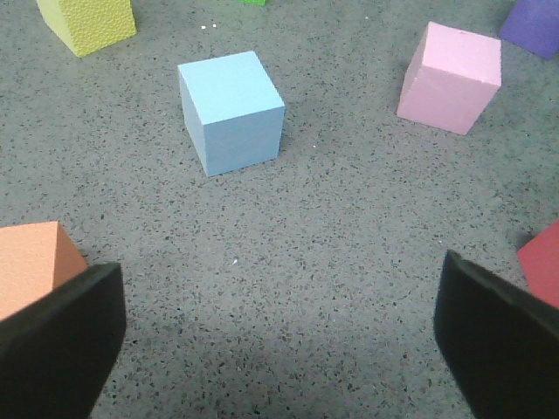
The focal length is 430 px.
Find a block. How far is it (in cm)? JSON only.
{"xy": [452, 74], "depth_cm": 33.5}
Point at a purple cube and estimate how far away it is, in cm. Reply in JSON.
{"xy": [530, 26], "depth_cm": 44.1}
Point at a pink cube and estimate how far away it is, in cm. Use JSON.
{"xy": [538, 257], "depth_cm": 29.6}
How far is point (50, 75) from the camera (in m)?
0.37
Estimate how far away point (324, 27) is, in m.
0.45
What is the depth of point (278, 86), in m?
0.39
